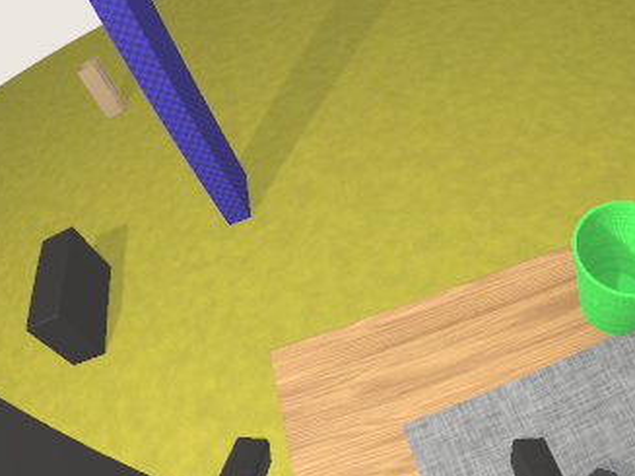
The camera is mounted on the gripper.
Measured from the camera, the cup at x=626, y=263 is 39 centimeters away.
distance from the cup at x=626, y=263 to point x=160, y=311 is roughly 167 centimeters
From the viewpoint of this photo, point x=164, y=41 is 154 centimeters away.
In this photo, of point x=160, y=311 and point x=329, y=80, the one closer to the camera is point x=160, y=311.
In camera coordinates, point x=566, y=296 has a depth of 41 centimeters.
